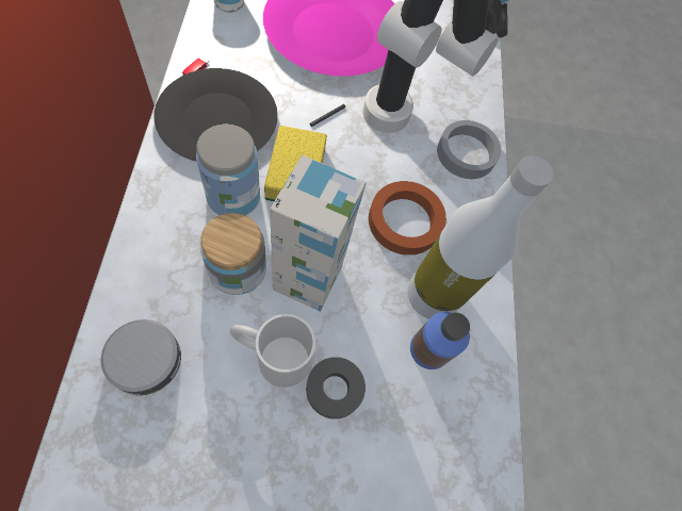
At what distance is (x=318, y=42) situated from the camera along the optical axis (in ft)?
2.801

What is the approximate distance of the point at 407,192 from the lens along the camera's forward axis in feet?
2.382

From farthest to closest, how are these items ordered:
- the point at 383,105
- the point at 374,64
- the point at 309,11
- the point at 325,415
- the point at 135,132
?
the point at 135,132 → the point at 309,11 → the point at 374,64 → the point at 383,105 → the point at 325,415

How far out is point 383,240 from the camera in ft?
2.279

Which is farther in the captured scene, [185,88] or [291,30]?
[291,30]

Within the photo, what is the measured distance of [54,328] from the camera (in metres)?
1.154

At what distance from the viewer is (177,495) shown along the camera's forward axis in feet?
1.801

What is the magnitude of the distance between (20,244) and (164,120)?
47.1 cm

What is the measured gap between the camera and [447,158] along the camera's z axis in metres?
0.761

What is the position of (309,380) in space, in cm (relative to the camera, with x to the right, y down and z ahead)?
(-3.8, 15.2, 59.8)

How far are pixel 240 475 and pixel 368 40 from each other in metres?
0.717

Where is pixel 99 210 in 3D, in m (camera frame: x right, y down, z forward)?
(-0.637, -0.119, 1.304)

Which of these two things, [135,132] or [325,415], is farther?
[135,132]

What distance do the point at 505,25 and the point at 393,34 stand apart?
272 millimetres

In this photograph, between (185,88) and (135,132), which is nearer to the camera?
(185,88)

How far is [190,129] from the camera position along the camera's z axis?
2.456ft

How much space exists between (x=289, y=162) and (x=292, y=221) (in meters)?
0.259

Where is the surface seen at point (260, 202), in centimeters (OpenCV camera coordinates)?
(-11.6, -7.6, 71.4)

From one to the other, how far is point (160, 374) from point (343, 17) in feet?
2.234

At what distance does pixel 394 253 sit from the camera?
70.4cm

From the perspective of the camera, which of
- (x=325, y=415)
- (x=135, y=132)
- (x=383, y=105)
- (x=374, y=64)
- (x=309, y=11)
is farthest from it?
(x=135, y=132)

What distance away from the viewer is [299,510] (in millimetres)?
556

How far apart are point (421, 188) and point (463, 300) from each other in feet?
0.657
